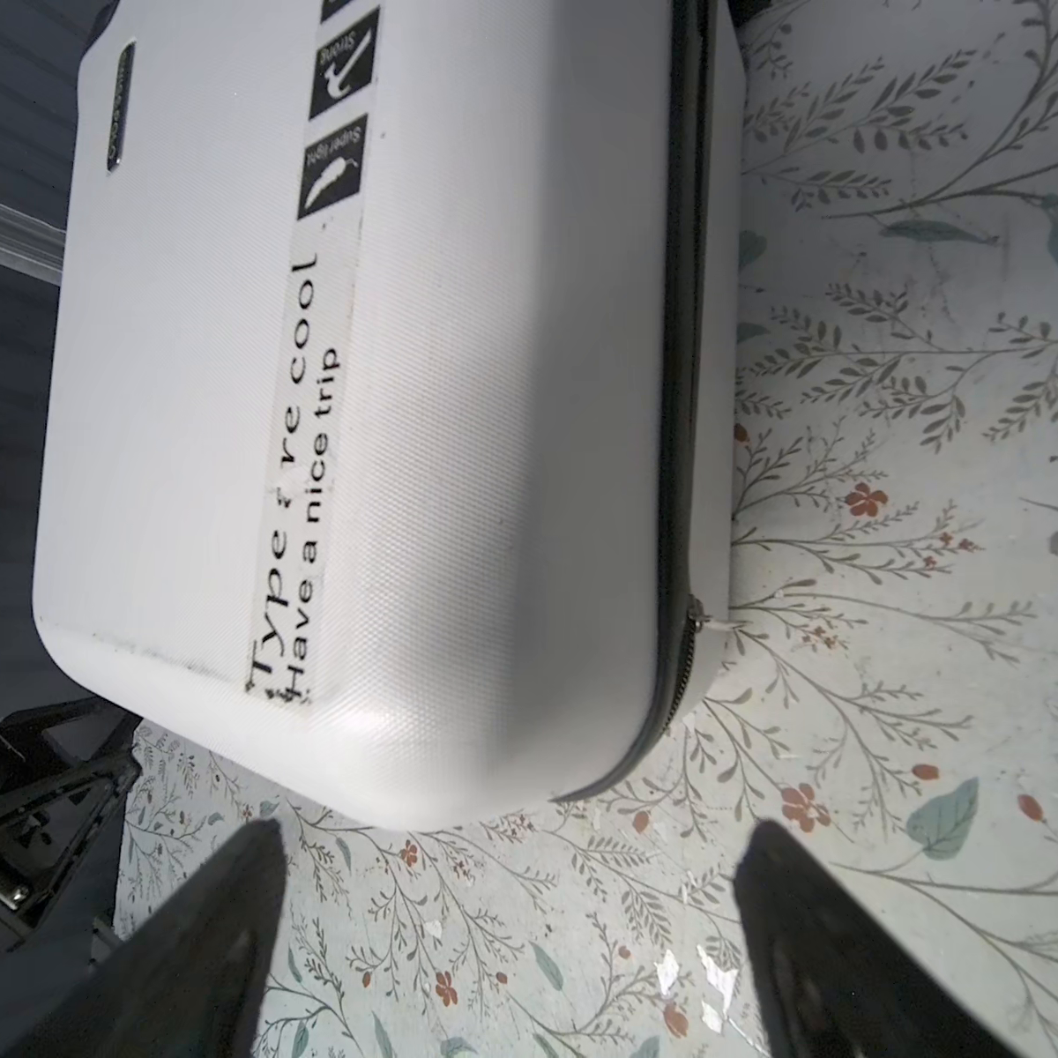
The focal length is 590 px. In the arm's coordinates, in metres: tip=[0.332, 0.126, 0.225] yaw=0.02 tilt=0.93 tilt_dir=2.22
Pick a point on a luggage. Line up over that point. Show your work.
Luggage: at (386, 516)
Where the gripper would land: (813, 735)
Offset right in the image: about -0.038 m
Offset up in the image: about 0.059 m
Image right, in the arm's axes = (cos(yaw), sin(yaw)) = (cos(0.02), sin(0.02)) = (1.000, 0.020)
Image up, in the arm's axes = (-sin(yaw), cos(yaw)) = (-0.020, 1.000)
Move = offset right * image right + offset up * image up = -0.038 * (1.000, 0.020) + 0.059 * (-0.020, 1.000) = (-0.039, 0.058) m
New position = tip + move = (0.332, 0.126) + (-0.039, 0.058) = (0.293, 0.184) m
Distance to move = sqrt((-0.039)^2 + 0.058^2) = 0.070 m
Lined up to begin with (within 0.02 m)? 0.070 >= 0.02, so no
